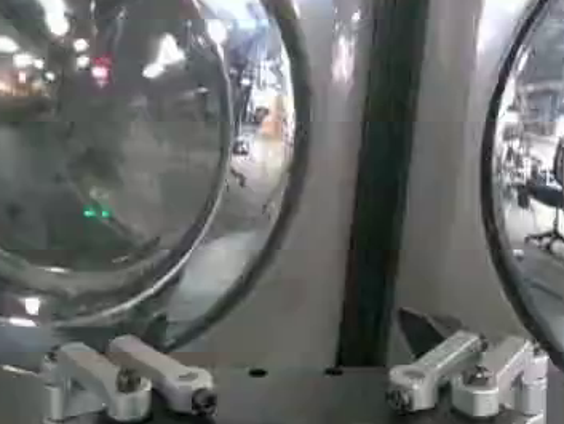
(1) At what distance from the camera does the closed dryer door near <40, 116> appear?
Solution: I'd say 57.9 cm.
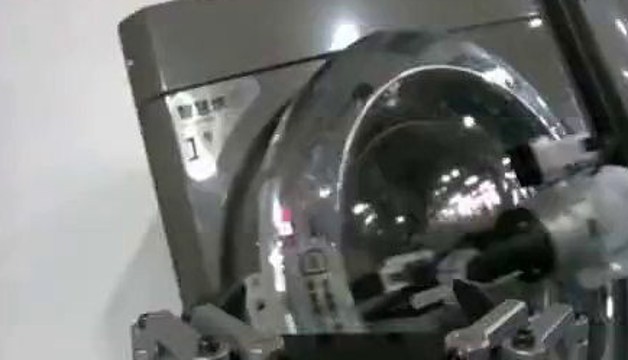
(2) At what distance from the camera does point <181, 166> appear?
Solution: I'd say 60.6 cm.
